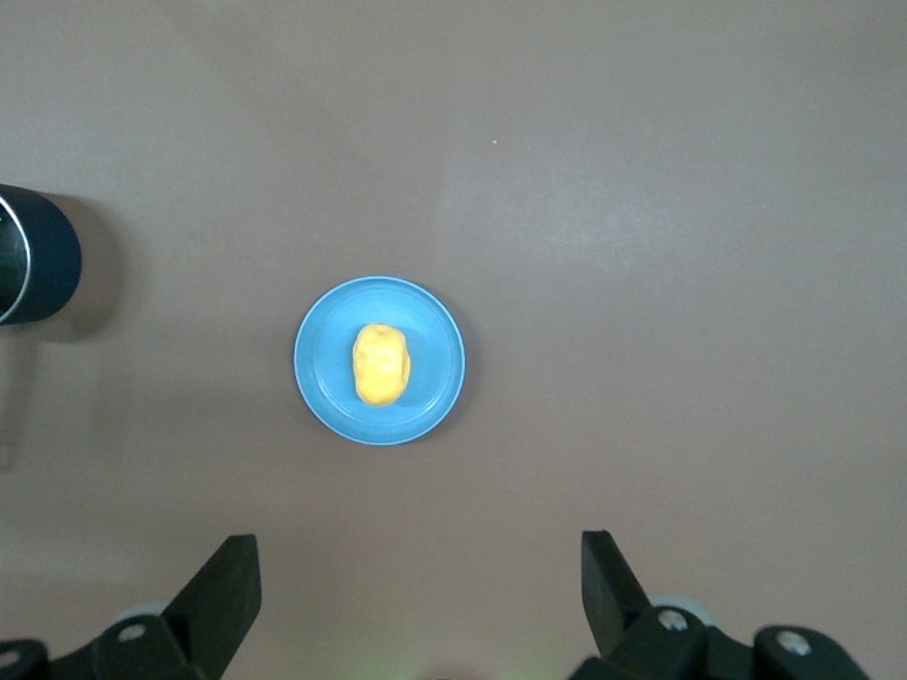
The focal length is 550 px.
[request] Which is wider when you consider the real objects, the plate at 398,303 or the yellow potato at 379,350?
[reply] The plate
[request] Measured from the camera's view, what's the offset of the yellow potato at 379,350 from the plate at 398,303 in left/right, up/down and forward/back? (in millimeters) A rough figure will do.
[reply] Left by 18 millimeters, then down by 54 millimeters, then back by 36 millimeters
